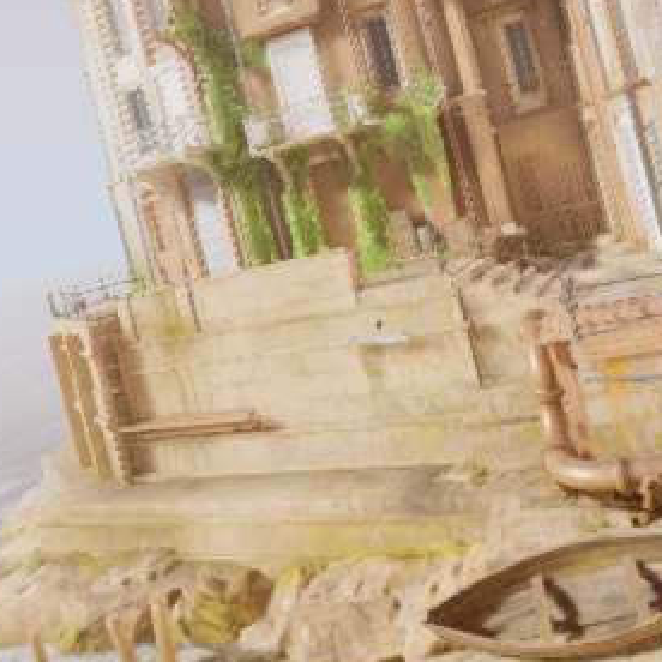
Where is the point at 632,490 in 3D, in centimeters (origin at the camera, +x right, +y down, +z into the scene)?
(545, 278, 1519)

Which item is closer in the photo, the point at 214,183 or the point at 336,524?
the point at 336,524

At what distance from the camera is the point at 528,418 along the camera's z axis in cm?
1819

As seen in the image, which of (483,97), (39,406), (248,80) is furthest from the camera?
(39,406)

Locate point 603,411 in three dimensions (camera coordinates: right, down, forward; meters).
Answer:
(4.95, 1.35, 14.98)

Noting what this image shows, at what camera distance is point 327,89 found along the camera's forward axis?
24.6 m

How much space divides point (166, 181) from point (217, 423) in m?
9.88

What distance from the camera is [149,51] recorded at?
26524mm

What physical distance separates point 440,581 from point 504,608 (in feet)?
7.13

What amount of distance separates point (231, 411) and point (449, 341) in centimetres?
691

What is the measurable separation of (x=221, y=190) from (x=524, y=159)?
1005cm

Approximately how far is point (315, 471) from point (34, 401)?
53.0 m

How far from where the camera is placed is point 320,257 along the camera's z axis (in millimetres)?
20195

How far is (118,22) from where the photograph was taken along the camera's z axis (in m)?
27.0

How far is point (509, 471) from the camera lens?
18.5 m

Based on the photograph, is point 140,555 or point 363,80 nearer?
point 140,555

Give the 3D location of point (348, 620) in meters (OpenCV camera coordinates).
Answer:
(0.29, 6.07, 17.73)

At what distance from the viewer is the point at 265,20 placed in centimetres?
2400

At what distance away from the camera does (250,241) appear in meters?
25.8

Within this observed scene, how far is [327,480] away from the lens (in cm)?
2067

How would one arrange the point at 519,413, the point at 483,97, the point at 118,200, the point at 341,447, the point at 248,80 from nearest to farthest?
the point at 519,413 → the point at 341,447 → the point at 483,97 → the point at 248,80 → the point at 118,200

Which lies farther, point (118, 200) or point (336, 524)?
point (118, 200)

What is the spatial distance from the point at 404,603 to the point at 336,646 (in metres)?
1.72
